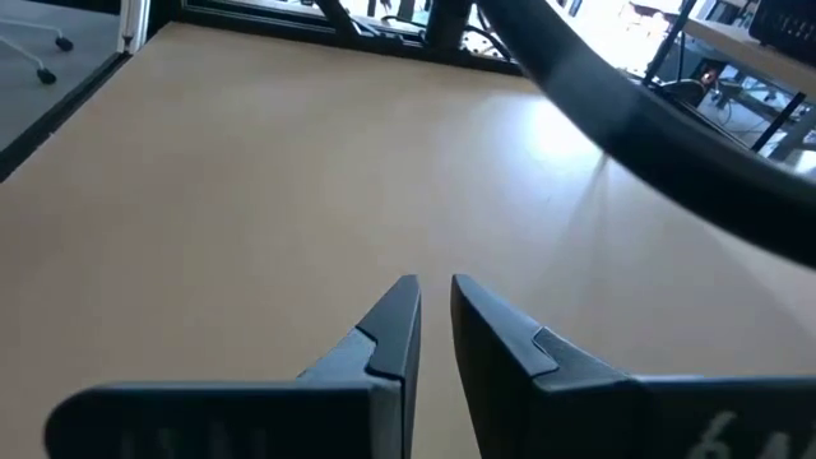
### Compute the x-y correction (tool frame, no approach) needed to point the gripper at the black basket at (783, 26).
0.295m to the right / 0.094m up.

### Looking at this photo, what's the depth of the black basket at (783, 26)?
0.334m.

